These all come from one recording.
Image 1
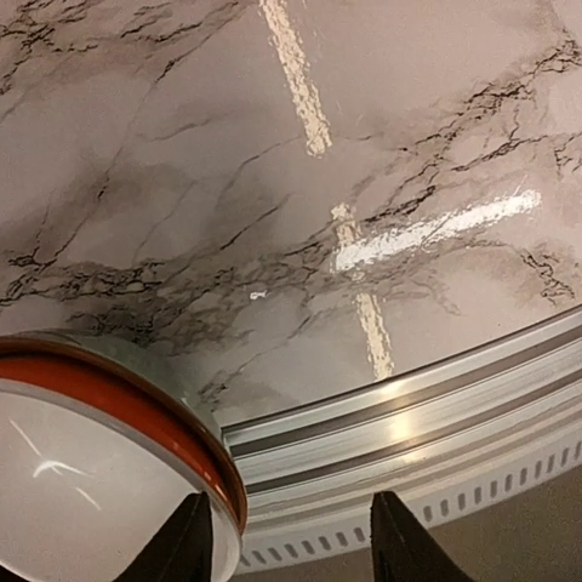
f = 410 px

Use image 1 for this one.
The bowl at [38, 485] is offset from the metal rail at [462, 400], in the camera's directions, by 19.4 centimeters left, 3.1 centimeters down and 4.3 centimeters back.
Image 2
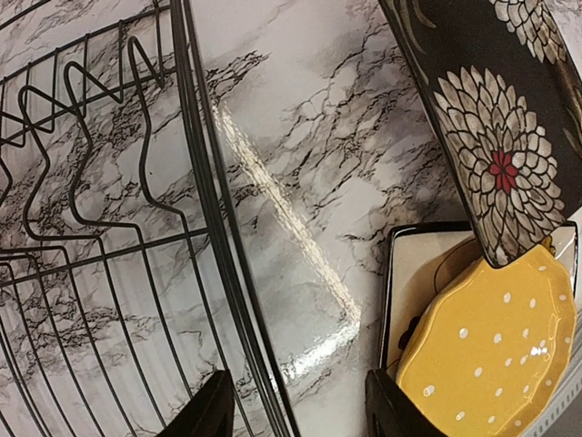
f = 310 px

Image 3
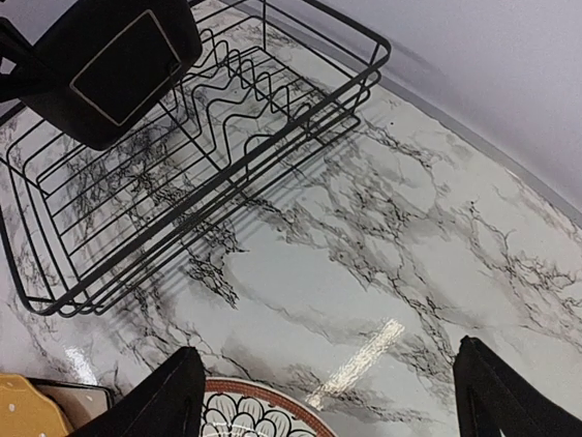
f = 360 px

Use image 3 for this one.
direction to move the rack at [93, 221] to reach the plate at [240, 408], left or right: right
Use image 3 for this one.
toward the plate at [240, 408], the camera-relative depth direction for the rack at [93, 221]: closer
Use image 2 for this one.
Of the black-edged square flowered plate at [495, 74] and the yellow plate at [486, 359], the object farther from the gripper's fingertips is the black-edged square flowered plate.
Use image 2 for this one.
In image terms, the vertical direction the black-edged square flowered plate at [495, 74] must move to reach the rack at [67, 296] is down.
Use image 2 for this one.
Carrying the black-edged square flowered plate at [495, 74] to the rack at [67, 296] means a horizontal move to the left in the frame.
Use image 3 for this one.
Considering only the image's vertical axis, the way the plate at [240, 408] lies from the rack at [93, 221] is down.
